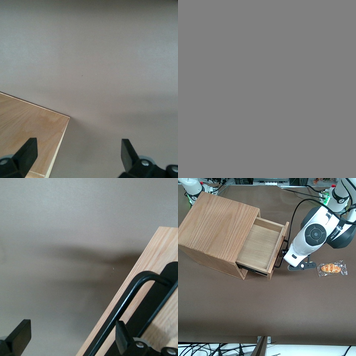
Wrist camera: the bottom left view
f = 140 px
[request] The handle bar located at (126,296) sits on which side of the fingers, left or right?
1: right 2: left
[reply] 1: right
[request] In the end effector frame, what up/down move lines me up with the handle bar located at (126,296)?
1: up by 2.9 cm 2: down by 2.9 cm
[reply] 1: up by 2.9 cm
